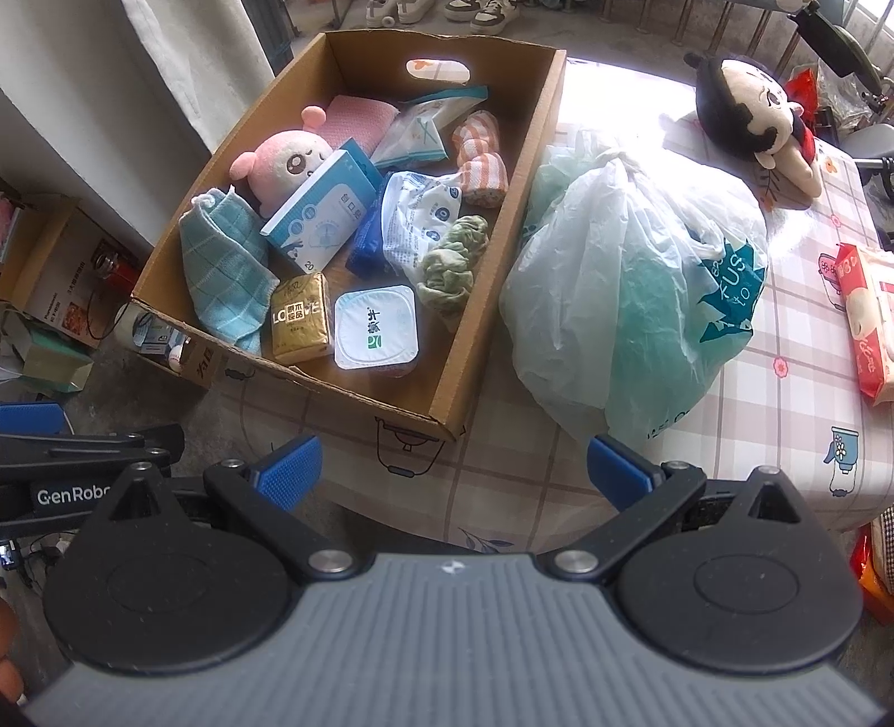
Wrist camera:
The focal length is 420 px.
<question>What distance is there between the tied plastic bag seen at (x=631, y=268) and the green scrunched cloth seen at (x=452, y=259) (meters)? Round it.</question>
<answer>0.14 m</answer>
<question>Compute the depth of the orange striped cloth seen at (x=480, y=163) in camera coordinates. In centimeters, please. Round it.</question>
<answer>38 cm</answer>
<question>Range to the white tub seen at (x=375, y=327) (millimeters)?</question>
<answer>314 mm</answer>
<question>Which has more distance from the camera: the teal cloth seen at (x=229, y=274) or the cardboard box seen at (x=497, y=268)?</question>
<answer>the teal cloth</answer>
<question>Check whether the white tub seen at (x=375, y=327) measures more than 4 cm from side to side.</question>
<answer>yes</answer>
